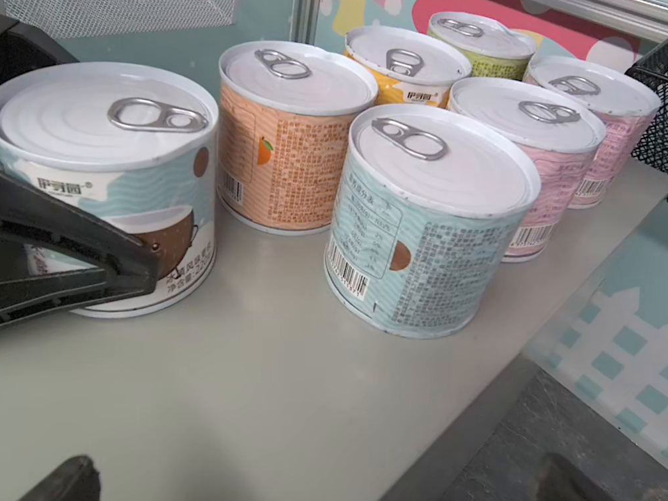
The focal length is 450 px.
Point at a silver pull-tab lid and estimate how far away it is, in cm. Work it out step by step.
Pixel: (177, 119)
Opposite edges: (108, 112), (205, 117)
Size in the image = √((205 - 108)² + (117 - 112)²) = 97 px
Physical size ≈ 3.4 cm
Distance = focal length · physical size / size in the image = 450 · 3.4 / 97 = 15.8 cm
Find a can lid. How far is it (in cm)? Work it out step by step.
Pixel: (297, 77)
Opposite edges: (220, 58), (375, 97)
Size in the image = √((375 - 220)² + (97 - 58)²) = 160 px
Physical size ≈ 7.5 cm
Distance = focal length · physical size / size in the image = 450 · 7.5 / 160 = 21.1 cm
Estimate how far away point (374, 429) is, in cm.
15.3
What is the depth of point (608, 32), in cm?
49.8
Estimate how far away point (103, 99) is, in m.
0.164
